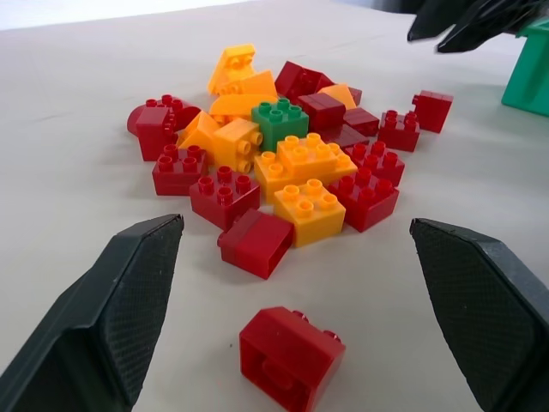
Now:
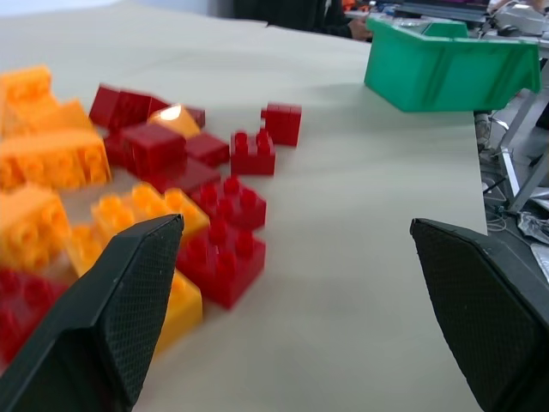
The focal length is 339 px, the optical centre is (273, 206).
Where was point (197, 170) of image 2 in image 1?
[350, 135]
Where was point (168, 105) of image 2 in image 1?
[333, 83]
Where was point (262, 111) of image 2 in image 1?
[415, 96]
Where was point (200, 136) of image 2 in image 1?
[356, 110]
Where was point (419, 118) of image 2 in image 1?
out of view
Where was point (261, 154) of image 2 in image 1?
[407, 129]
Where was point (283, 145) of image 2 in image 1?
[427, 130]
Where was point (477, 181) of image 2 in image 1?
out of view
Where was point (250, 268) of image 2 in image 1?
[384, 206]
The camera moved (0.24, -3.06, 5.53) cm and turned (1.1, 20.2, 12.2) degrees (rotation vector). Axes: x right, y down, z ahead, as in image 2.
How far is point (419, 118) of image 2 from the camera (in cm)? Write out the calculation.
Same point in image 1: out of view, so can't triangulate
Depth ≈ 39.0 cm
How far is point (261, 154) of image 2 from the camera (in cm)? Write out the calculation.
Same point in image 1: (407, 129)
Lens distortion: small
Corrected for the turn = (407, 129) rotated by (-1.1, -20.2, -12.2) degrees = (265, 128)
Shift in y = 128 - 154 = -26 px
Pixels from centre = 128 - 206 = -78 px
Depth = (focal length × move down - pixels from centre × move ahead) / shift = (339 × (-3.06) - (-78) × 5.53) / (-26) = (-1037.34 - (-431.34)) / (-26) = -606 / (-26) = 23.3 cm
